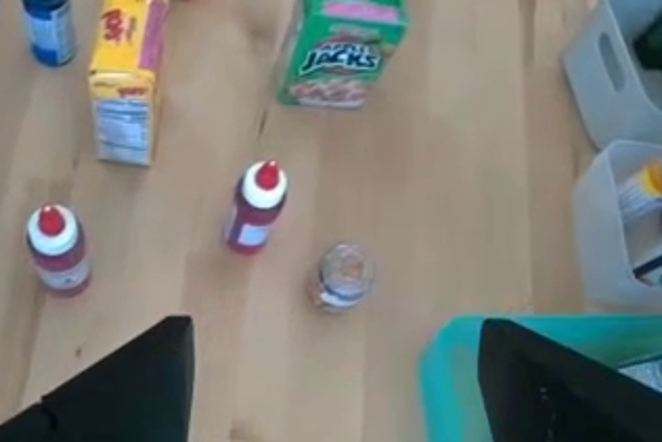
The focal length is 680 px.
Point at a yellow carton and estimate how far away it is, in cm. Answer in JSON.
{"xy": [126, 55], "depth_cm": 42.0}
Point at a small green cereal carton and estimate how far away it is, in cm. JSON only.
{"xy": [350, 19], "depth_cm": 47.4}
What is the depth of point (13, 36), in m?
0.553
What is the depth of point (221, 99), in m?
0.567
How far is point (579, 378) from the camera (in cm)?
8.2
